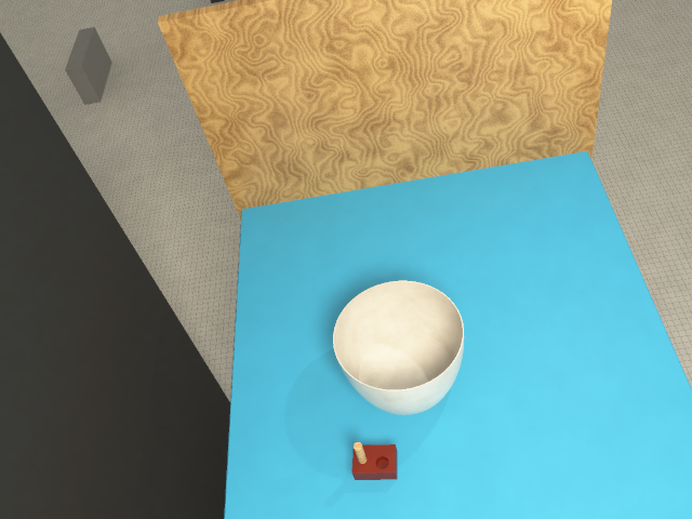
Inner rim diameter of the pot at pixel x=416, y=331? 7.7in
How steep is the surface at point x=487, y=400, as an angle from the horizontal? 0°
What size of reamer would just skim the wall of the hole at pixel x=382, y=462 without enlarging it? 0.8in
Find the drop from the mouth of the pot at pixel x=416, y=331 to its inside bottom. 4.5in
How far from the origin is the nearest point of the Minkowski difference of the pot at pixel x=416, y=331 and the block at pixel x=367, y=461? 2.0in
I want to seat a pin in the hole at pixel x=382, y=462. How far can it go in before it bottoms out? 0.4in
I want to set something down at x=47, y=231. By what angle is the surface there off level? 90°
